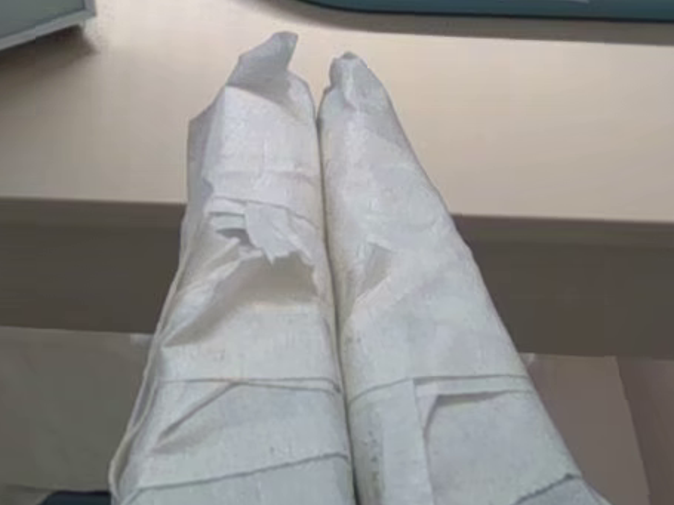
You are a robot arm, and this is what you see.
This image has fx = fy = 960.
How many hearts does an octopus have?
Three hearts
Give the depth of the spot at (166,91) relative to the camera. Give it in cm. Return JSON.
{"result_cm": 42.9}
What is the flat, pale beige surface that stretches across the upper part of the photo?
A tabletop or countertop
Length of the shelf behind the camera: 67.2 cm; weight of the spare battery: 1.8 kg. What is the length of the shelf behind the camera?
67.2 cm
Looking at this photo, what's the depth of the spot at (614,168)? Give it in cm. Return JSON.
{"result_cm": 41.0}
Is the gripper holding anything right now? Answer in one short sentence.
No, the gripper doesn't appear to be holding anything.
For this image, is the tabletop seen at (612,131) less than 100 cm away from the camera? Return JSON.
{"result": true}
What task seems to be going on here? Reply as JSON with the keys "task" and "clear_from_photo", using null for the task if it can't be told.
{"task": null, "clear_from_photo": false}
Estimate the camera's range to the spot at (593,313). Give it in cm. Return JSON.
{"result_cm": 44.5}
